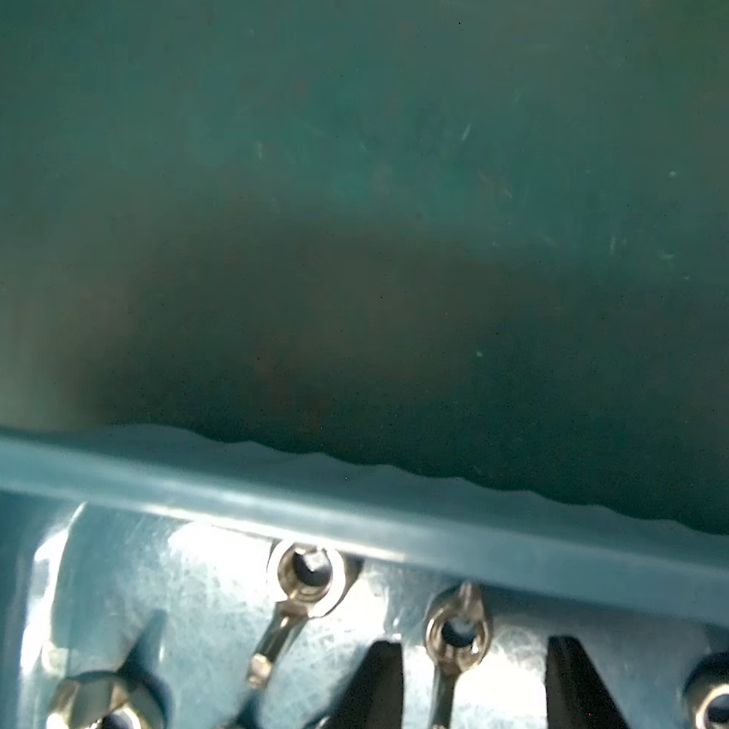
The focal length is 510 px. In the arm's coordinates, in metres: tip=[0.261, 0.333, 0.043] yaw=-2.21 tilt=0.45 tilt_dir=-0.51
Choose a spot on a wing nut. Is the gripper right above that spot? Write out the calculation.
Wing nut: pixel (454, 636)
Where the gripper would land: (467, 622)
Error right in the image ≈ -0.003 m
Error up in the image ≈ -0.005 m
Image right, in the arm's axes = (cos(yaw), sin(yaw)) = (cos(-2.21), sin(-2.21)) = (-0.597, -0.803)
Image up, in the arm's axes = (-sin(yaw), cos(yaw)) = (0.803, -0.597)
Move = error right × image right + error up × image up = -0.003 × (-0.597, -0.803) + (-0.005) × (0.803, -0.597) = (-0.002, 0.005) m
New position = tip + move = (0.261, 0.333) + (-0.002, 0.005) = (0.259, 0.338) m
Distance to move = √((-0.002)² + 0.005²) = 0.005 m
Lined up (within 0.02 m)? 0.005 < 0.02, so yes
